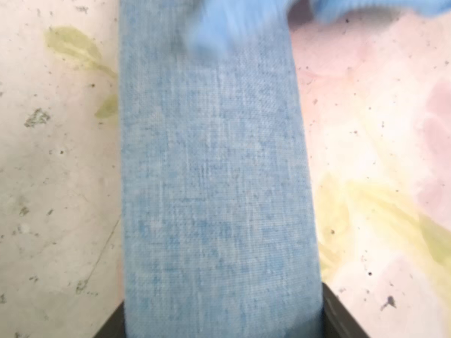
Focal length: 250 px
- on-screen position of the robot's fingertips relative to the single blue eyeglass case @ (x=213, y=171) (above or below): below
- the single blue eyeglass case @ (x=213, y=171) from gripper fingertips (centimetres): 5.3
